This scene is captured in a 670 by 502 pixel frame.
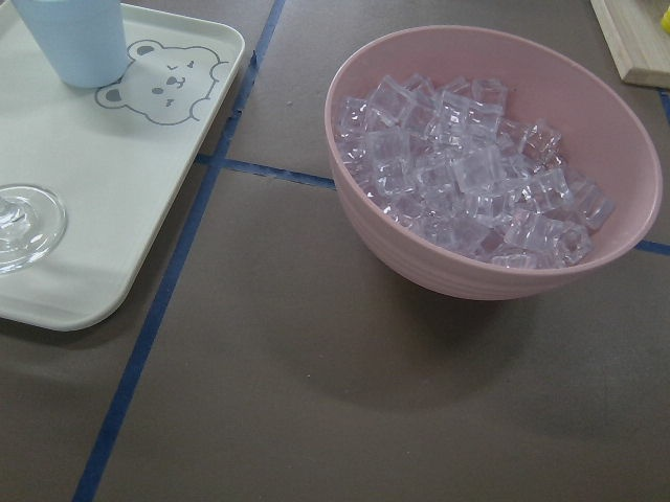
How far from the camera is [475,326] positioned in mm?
323

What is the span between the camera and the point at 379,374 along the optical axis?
0.979 feet

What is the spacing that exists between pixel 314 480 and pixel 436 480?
67 mm

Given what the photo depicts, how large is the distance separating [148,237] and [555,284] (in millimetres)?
248

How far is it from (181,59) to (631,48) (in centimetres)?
44.6

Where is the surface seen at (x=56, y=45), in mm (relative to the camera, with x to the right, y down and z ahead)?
(-209, -156, 363)

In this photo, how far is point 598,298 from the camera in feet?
1.134

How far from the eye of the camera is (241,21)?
474 millimetres

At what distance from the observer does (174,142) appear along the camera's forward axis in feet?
1.240

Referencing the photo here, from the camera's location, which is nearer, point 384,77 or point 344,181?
point 344,181

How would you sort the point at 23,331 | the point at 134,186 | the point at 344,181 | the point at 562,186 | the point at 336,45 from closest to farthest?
the point at 344,181
the point at 23,331
the point at 562,186
the point at 134,186
the point at 336,45

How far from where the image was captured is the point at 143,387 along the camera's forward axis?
10.99 inches

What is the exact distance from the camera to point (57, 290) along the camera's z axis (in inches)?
11.93

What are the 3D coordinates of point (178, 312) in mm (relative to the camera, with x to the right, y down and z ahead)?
(-99, 37, 306)

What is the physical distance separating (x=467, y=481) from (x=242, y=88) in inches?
13.63

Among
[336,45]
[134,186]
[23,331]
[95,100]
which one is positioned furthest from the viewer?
[336,45]

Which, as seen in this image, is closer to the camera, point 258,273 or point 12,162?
point 258,273

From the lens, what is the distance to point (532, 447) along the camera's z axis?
0.285 m

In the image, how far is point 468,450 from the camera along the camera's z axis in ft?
0.919

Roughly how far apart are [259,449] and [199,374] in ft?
0.183

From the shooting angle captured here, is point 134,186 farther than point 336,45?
No

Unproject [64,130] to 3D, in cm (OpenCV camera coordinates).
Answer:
(-20.8, -9.5, 37.3)

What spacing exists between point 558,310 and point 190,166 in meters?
0.282
